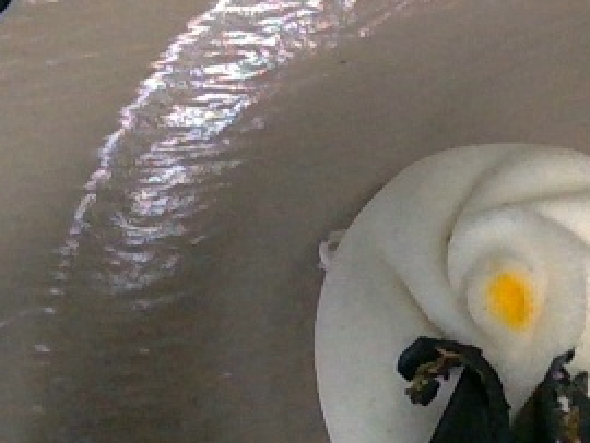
the plate @ (169, 334) depth value: 15 cm
farther from viewpoint the point at (239, 142) vs the point at (339, 400): the point at (239, 142)
depth to the point at (121, 306): 16 cm
depth of the point at (416, 282): 10 cm
Euclidean the point at (239, 142)–the plate @ (169, 334): 4 cm
depth reading for the point at (193, 169): 16 cm
the point at (49, 389) z-depth: 15 cm
3D dist the point at (121, 306) to the point at (49, 389): 2 cm
